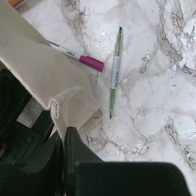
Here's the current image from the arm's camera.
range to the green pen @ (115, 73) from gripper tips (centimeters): 15.8
